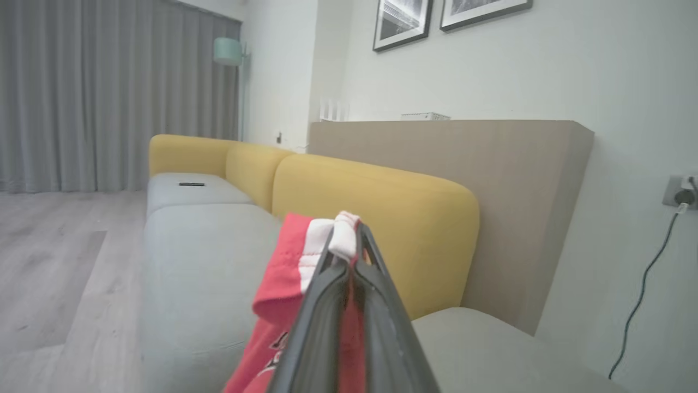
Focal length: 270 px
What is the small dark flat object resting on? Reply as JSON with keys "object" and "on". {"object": "small dark flat object", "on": "grey sofa seat"}
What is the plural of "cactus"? Cacti or cactuses
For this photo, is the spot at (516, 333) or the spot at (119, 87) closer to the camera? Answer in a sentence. In the depth comparison of the spot at (516, 333) and the spot at (119, 87), the closer one is the spot at (516, 333).
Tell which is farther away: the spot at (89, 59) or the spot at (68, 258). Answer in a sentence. From the camera's viewpoint, the farther of the spot at (89, 59) and the spot at (68, 258) is the spot at (89, 59).
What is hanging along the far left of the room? It is a grey curtain.
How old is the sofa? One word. Unknown
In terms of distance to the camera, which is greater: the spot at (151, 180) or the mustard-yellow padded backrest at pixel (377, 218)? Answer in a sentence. Comparing the mustard-yellow padded backrest at pixel (377, 218) and the spot at (151, 180), the more distant object is the spot at (151, 180).
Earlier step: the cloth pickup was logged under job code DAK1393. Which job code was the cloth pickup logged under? The cloth pickup was logged under job code DAK1393.
